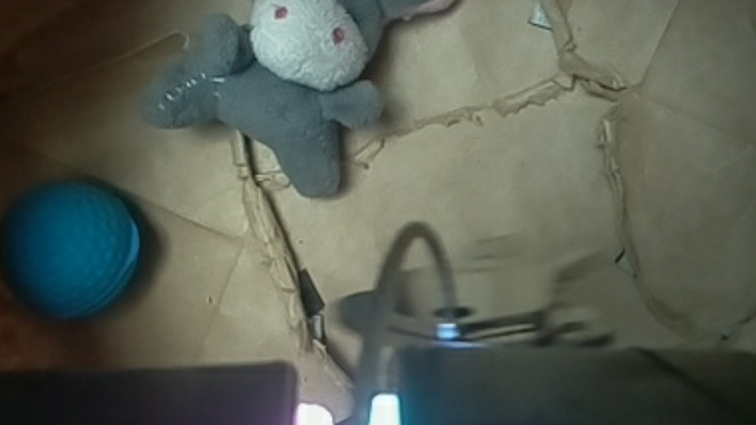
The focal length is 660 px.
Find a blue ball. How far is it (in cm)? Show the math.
Position in the image: (68, 241)
Edge pixels: (68, 183), (68, 318)
Span in the image = 318 - 183 = 135 px
Physical span ≈ 3.9 cm
Distance from the camera = focal length × physical span / span in the image = 660 × 3.9 / 135 = 19.1 cm
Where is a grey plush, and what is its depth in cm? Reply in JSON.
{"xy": [219, 82], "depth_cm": 18.0}
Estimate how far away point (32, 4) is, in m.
0.200
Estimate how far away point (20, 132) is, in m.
0.218
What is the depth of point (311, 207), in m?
0.208
